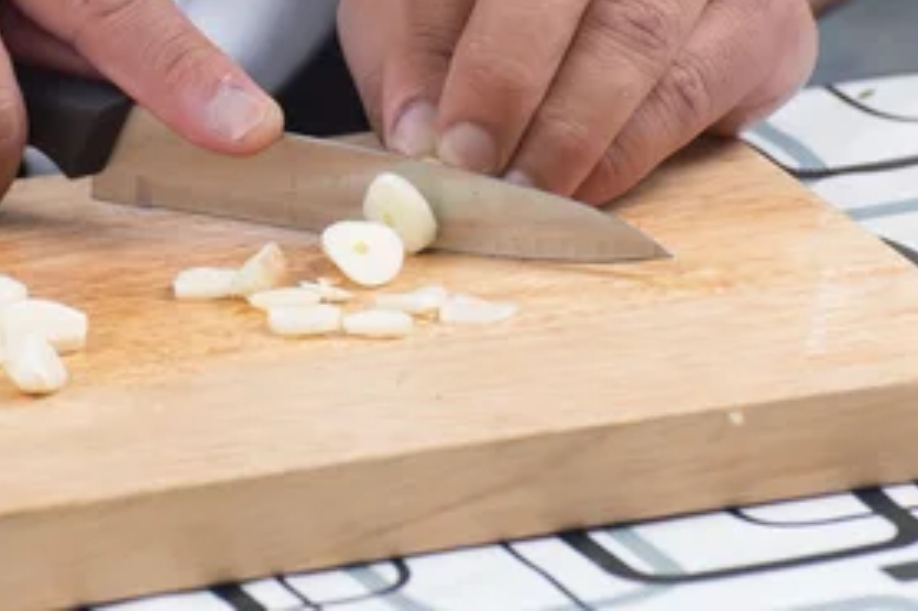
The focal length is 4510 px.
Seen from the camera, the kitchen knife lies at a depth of 102.0 centimetres.
